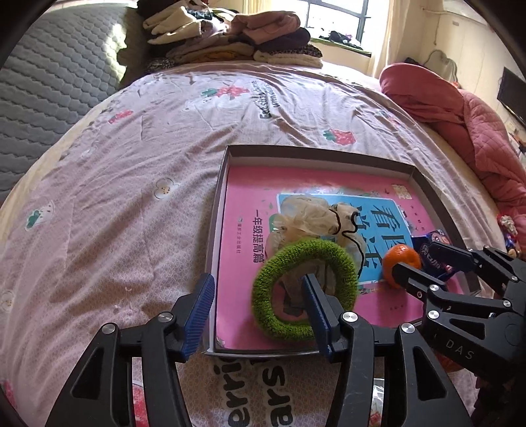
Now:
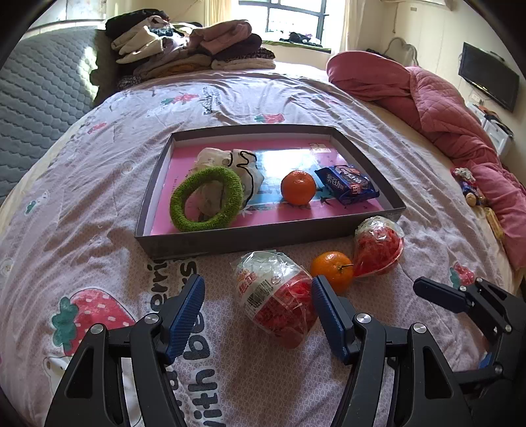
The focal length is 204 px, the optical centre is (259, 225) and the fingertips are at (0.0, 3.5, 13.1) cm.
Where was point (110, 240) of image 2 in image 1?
[148, 318]
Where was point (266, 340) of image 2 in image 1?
out of view
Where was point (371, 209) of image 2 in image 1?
[452, 286]
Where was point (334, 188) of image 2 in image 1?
[428, 264]
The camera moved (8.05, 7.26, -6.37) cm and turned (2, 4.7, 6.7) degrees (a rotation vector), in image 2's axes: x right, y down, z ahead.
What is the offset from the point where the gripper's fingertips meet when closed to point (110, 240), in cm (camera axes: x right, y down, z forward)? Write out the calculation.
Match in image 1: (148, 318)
Lens distortion: too large to triangulate
Estimated depth ≈ 19.0 cm
Right of the camera ≈ -17.4 cm
Down from the camera ≈ 1.8 cm
From the fingertips = (right, down, depth) - fingertips = (-17.4, 1.8, 19.0) - (0.0, 3.5, 13.1) = (-17.4, -1.7, 5.9) cm
Would closing now pinch that exact spot? no
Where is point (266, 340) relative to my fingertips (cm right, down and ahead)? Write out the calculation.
Match in image 1: out of view, so can't triangulate
Estimated depth ≈ 14.0 cm
Right of the camera ≈ 0.5 cm
Down from the camera ≈ 8.9 cm
From the fingertips = (right, down, depth) - fingertips = (0.5, 8.9, 14.0) - (0.0, 3.5, 13.1) = (0.5, 5.4, 0.9) cm
Would closing now pinch that exact spot? no
